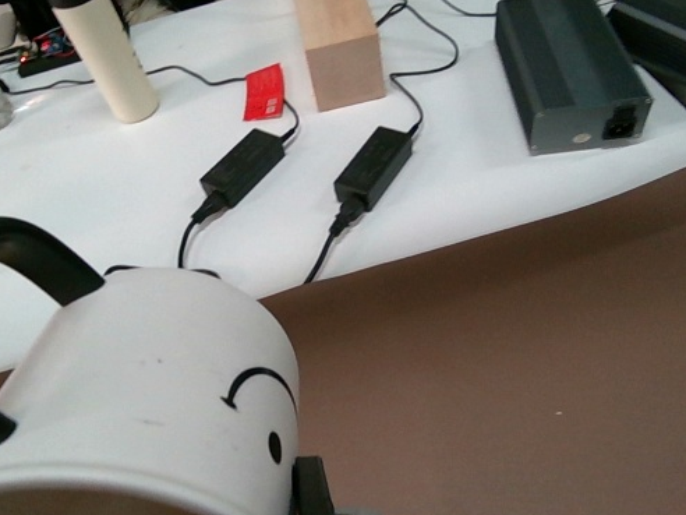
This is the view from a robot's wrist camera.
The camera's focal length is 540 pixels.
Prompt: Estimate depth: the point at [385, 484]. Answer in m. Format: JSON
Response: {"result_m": 0.410}

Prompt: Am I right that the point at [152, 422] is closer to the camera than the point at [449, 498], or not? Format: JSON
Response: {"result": true}

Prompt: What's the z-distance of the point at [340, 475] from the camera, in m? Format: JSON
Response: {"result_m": 0.420}

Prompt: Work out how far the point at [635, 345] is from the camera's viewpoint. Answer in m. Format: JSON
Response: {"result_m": 0.455}

